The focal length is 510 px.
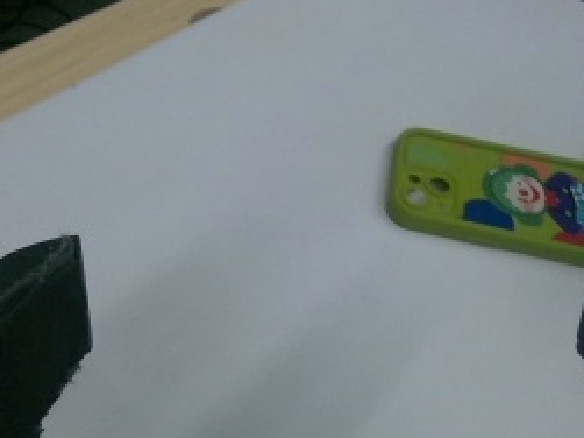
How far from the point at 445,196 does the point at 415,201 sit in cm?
1.9

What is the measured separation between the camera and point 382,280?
0.875 ft

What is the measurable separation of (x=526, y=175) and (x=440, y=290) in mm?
100

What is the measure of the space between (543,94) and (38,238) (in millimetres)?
353

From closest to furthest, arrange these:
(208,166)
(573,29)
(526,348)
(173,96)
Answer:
(526,348) < (208,166) < (173,96) < (573,29)

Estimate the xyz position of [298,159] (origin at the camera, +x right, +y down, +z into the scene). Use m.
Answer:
(0.004, -0.037, 0.314)

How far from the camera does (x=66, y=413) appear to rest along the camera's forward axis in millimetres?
216

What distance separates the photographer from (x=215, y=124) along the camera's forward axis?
12.93 inches

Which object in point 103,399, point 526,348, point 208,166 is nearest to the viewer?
point 103,399

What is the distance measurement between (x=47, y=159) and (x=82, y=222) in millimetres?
56

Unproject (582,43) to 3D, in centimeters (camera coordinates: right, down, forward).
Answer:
(24.1, -14.6, 41.9)

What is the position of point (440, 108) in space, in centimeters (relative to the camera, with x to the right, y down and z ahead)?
(10.4, -7.7, 35.4)

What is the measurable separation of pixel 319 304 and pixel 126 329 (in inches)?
3.73

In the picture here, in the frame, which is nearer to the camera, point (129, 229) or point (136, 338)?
point (136, 338)

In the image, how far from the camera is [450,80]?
0.375m

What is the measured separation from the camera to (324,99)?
13.85 inches

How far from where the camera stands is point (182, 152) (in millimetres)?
311

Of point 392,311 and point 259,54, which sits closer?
point 392,311

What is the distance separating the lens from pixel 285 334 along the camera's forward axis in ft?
0.803

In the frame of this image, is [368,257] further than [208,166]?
No

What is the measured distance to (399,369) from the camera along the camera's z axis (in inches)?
9.38

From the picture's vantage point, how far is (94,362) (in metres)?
0.230

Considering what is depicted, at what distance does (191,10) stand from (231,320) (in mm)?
315
